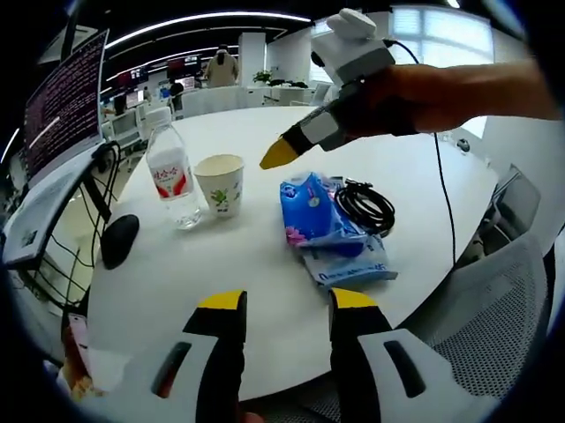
Which has more distance from the camera: the table at column 229, row 273 or pixel column 207, row 77?
Options: the table at column 229, row 273 | pixel column 207, row 77
pixel column 207, row 77
What distance is the cup at column 219, row 183 from the camera at?
Options: 151 mm | 343 mm | 228 mm
228 mm
distance camera pixel column 258, row 136
Options: 568 mm | 377 mm | 857 mm
568 mm
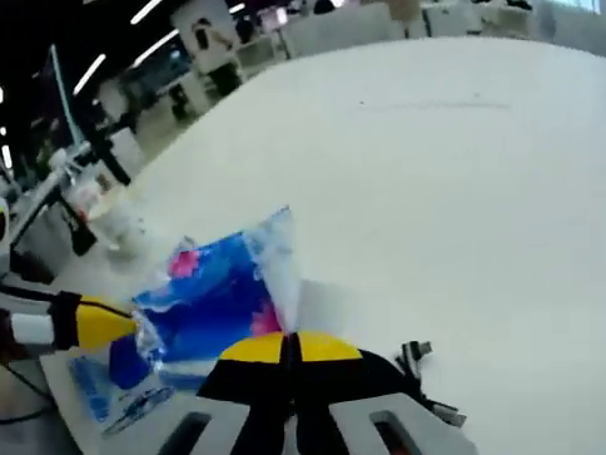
Which has more distance from the camera: pixel column 232, row 69 or pixel column 273, row 57?
Options: pixel column 273, row 57 | pixel column 232, row 69
pixel column 232, row 69
What distance is the pack at column 212, row 293 from the camera at?
Options: 291 mm | 567 mm | 1108 mm | 149 mm
149 mm
distance camera pixel column 163, row 127
Options: 6320 mm | 3429 mm
3429 mm
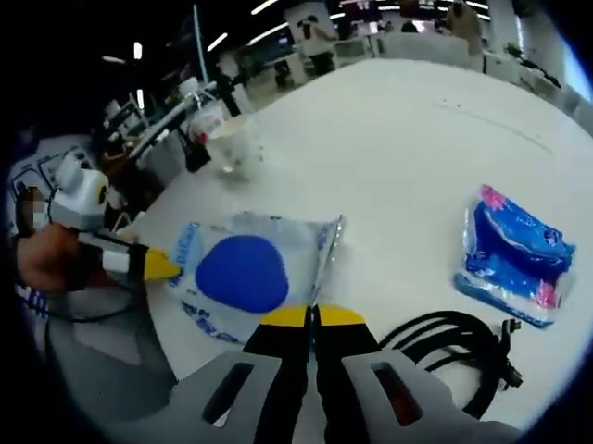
Which has more distance from the camera: pixel column 343, row 50 or pixel column 471, row 233?
Options: pixel column 343, row 50 | pixel column 471, row 233
pixel column 343, row 50
What distance is pixel column 229, row 348 from the camera at?
Options: 73 mm | 230 mm | 130 mm
130 mm
distance camera pixel column 412, row 180
Options: 182 mm | 1093 mm | 331 mm | 601 mm
182 mm
